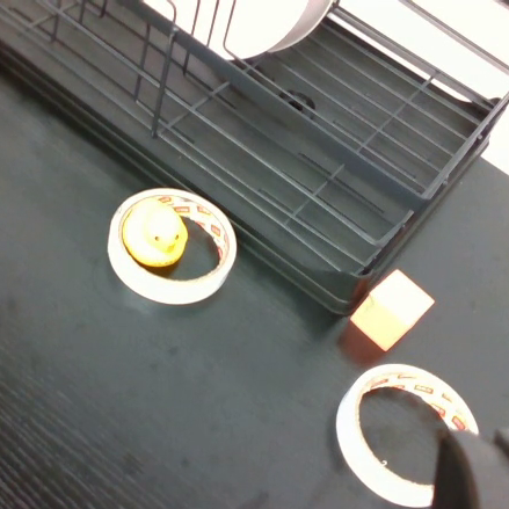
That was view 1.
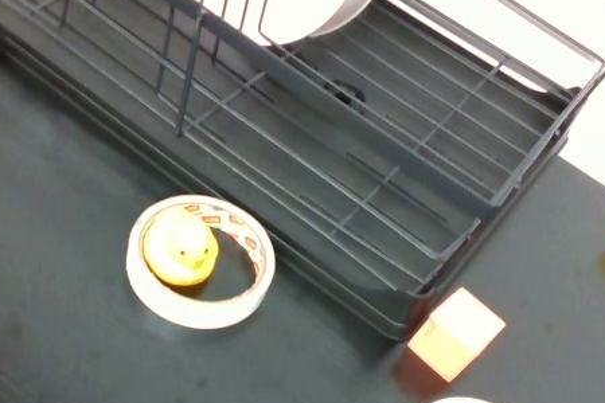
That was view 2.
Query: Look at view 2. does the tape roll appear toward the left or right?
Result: Left
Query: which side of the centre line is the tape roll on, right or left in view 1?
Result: Left
